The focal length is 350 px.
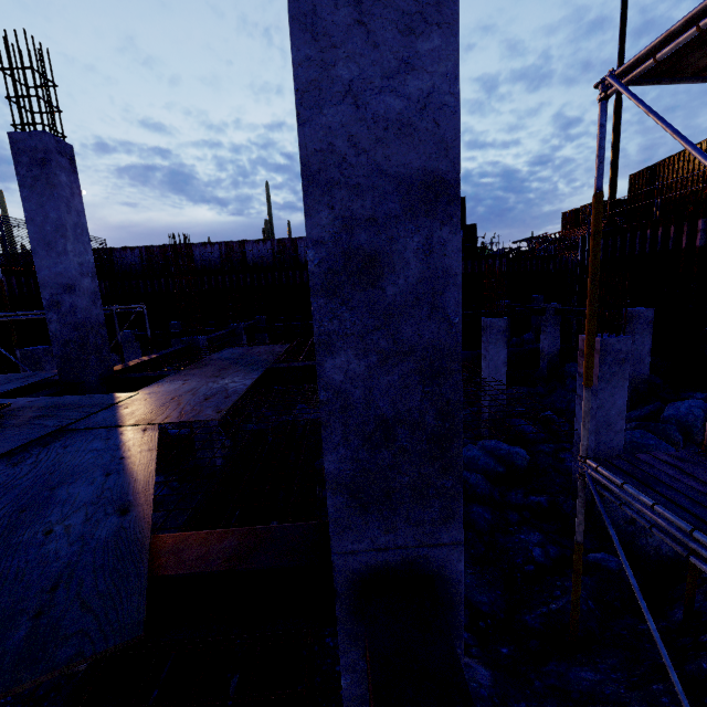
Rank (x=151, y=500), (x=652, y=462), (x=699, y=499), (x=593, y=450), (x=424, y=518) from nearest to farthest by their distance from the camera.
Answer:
(x=424, y=518) → (x=151, y=500) → (x=699, y=499) → (x=652, y=462) → (x=593, y=450)

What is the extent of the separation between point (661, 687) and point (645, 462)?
222cm

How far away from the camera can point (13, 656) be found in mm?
1344

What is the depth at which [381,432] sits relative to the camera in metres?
1.51

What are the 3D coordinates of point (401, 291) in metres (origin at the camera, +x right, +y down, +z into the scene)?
(0.19, -0.25, 1.41)

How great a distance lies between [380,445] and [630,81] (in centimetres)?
401

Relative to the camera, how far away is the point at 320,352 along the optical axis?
1439 mm

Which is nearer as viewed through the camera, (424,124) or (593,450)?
(424,124)

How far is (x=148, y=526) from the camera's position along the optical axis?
208 centimetres

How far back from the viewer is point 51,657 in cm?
133

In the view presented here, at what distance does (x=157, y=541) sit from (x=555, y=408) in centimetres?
1537

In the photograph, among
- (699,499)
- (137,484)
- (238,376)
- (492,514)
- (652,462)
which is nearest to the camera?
(137,484)

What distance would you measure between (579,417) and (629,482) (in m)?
4.24

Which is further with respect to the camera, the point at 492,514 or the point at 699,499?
the point at 492,514

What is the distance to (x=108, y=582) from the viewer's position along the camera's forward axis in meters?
1.67

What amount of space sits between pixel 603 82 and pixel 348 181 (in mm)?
3742

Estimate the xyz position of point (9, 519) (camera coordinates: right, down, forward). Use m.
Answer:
(-2.17, 1.05, 2.23)

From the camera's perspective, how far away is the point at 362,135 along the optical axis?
1.31m

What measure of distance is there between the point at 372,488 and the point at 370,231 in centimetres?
108

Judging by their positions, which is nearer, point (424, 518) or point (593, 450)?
point (424, 518)

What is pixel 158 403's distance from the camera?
14.9 feet

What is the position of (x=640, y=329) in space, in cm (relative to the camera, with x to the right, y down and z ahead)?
(964, -80, 1189)

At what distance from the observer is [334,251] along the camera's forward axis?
137cm
